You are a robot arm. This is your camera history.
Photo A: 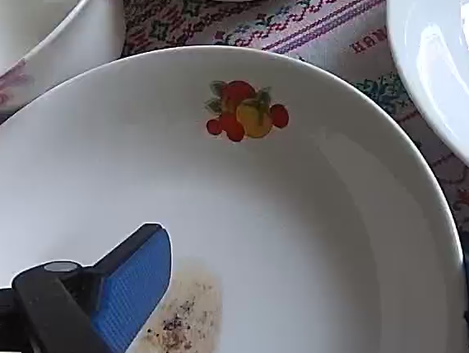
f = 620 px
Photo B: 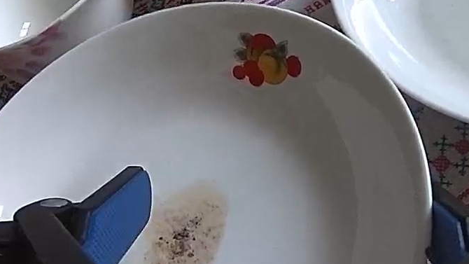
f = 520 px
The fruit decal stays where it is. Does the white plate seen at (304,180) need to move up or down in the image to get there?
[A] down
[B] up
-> [B] up
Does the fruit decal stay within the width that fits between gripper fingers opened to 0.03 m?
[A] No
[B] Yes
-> [B] Yes
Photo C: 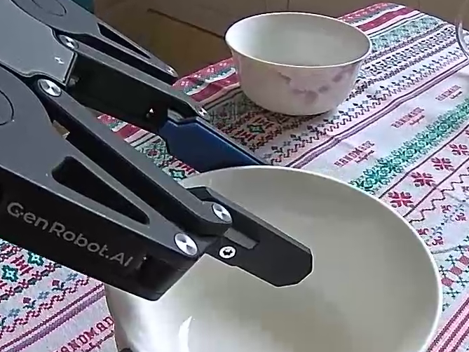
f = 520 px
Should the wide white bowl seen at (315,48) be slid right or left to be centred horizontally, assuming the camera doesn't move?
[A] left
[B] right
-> [A] left
